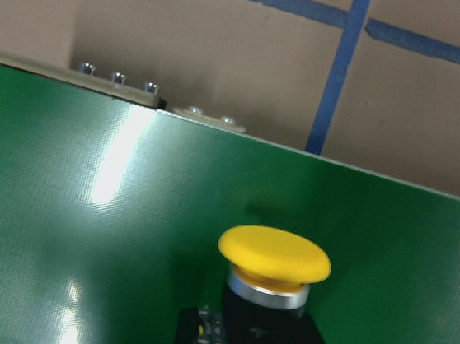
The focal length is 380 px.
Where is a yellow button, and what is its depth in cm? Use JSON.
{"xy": [271, 253], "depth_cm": 14.0}
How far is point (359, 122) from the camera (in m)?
0.23
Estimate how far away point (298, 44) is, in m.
0.23
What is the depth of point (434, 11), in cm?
22.2
